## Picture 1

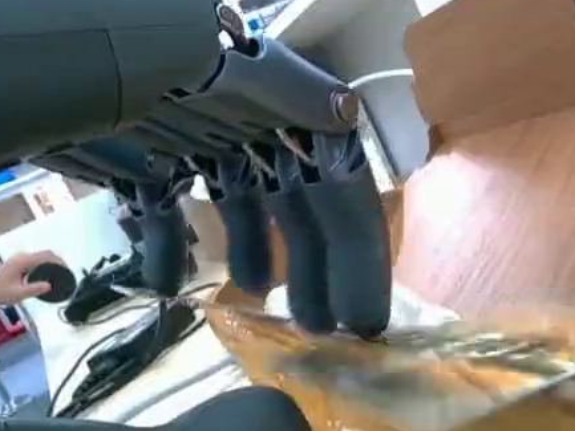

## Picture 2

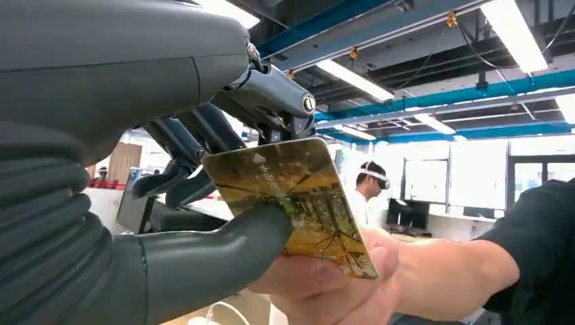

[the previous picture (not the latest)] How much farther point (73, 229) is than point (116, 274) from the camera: forty-six centimetres.
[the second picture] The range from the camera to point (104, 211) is one hundred thirty-eight centimetres.
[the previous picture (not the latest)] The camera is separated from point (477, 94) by thirty centimetres.
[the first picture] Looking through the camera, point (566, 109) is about twenty-seven centimetres away.
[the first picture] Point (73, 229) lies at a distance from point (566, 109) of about one hundred thirty-eight centimetres.
